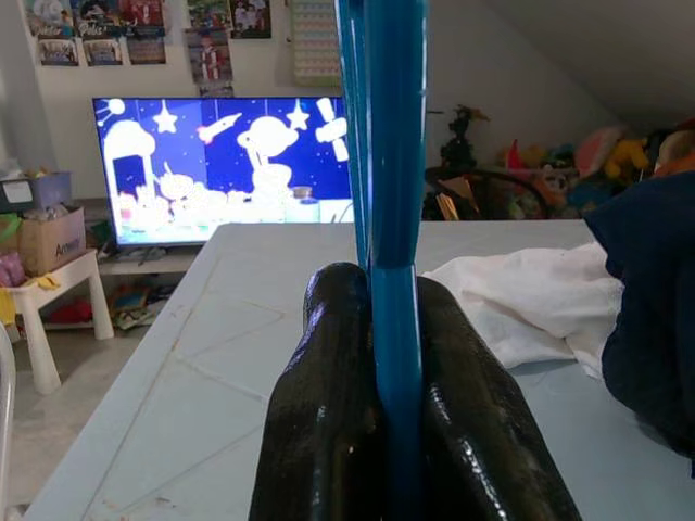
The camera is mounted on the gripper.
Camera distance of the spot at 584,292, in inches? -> Roughly 13.1 inches.
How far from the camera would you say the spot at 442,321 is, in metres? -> Roughly 0.072 metres.
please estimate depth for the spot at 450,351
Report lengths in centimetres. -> Roughly 6.6 centimetres.
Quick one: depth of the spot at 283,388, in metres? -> Roughly 0.064 metres.
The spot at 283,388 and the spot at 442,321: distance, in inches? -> Roughly 1.1 inches.
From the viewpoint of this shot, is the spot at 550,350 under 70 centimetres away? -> Yes.
